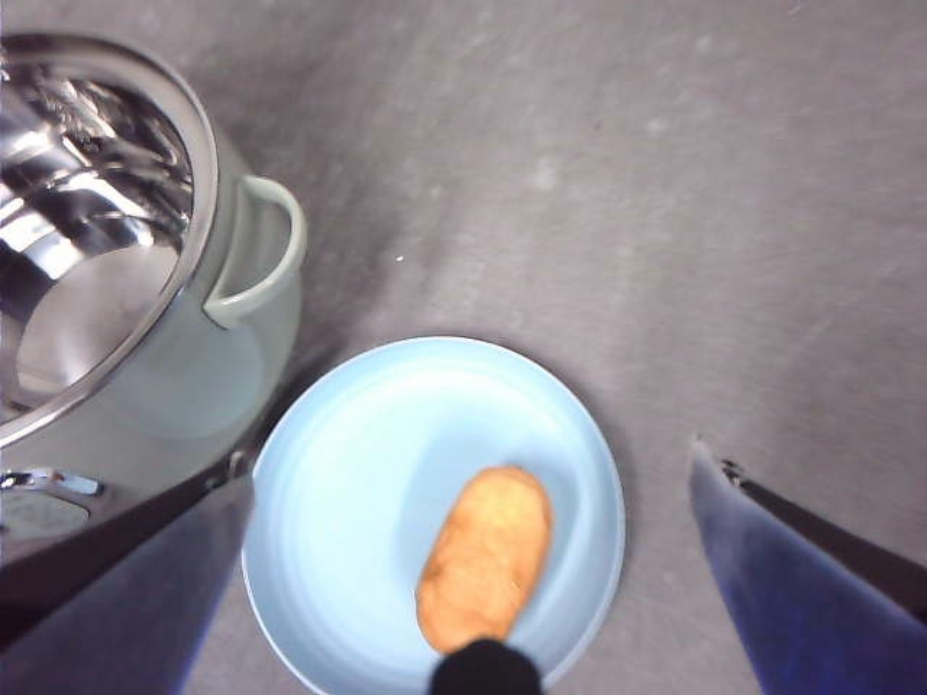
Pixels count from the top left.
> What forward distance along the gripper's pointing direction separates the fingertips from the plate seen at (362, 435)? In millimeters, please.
I'd say 220 millimeters.
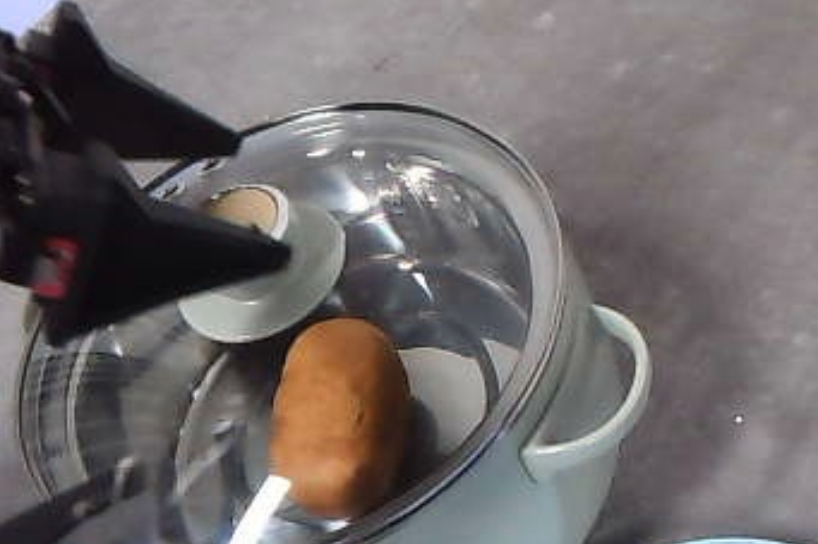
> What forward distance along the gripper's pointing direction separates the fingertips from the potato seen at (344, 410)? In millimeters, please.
I'd say 297 millimeters.
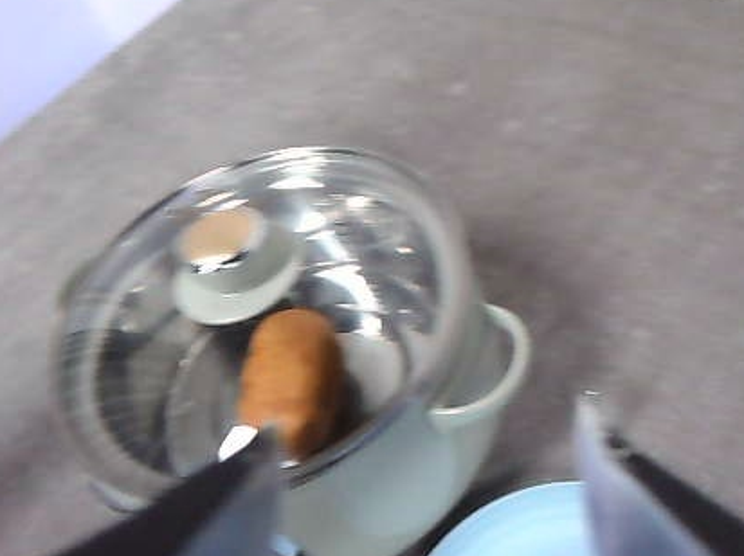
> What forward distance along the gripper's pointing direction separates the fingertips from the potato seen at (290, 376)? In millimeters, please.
I'd say 296 millimeters.
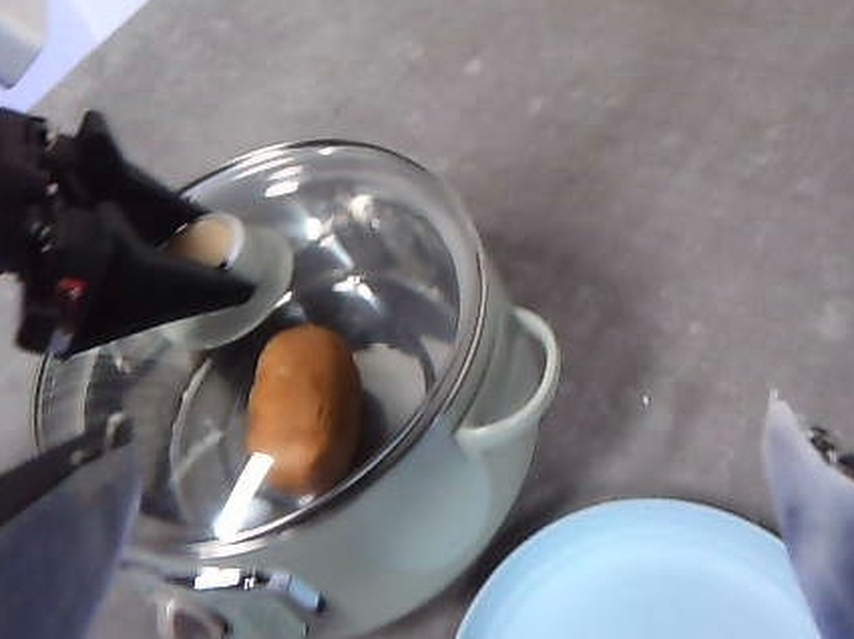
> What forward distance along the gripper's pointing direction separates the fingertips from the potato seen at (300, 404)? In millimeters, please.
I'd say 291 millimeters.
